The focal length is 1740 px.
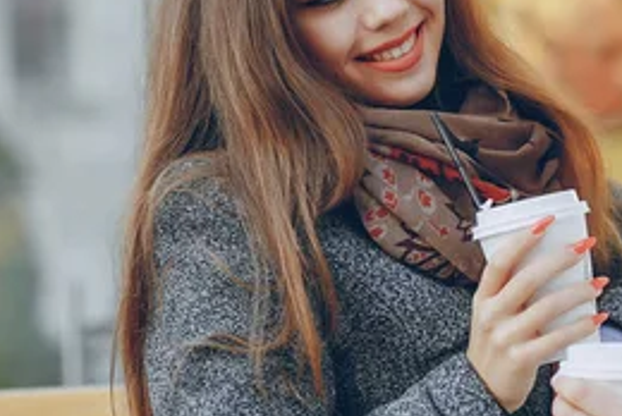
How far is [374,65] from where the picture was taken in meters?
1.92

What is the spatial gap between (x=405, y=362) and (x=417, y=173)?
0.20 m

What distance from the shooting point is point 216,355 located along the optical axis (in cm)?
172

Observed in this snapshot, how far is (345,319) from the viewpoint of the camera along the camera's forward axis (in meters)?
1.80

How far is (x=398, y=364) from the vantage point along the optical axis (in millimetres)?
1815

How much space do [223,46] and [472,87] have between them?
13.4 inches

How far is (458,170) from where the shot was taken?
6.06 feet

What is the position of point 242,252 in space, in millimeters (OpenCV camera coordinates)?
(-68, 45, 1767)

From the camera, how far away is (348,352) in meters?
1.81

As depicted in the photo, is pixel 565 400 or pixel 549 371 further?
pixel 549 371

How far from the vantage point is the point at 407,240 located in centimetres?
182

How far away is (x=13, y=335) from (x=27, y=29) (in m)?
1.01

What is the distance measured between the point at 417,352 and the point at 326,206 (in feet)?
0.59

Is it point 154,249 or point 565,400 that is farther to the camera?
point 154,249

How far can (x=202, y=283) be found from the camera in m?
1.76

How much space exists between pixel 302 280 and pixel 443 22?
16.9 inches

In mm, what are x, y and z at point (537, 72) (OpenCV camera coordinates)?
(274, -164, 2098)

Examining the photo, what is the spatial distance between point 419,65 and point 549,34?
5078mm

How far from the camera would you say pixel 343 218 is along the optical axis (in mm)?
1862

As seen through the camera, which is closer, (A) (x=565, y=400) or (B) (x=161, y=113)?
(A) (x=565, y=400)

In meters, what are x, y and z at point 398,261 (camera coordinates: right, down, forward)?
(0.09, 0.06, 1.84)
